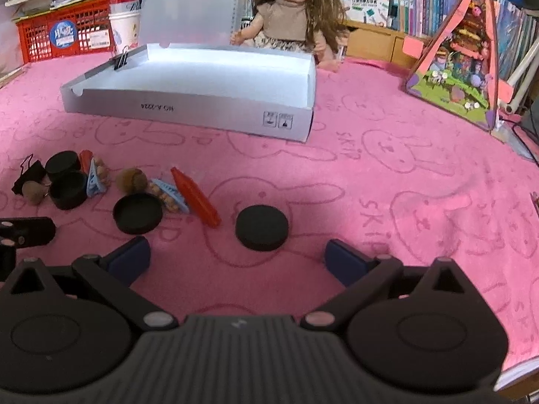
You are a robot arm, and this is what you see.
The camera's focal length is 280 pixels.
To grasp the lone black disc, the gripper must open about 33 millimetres.
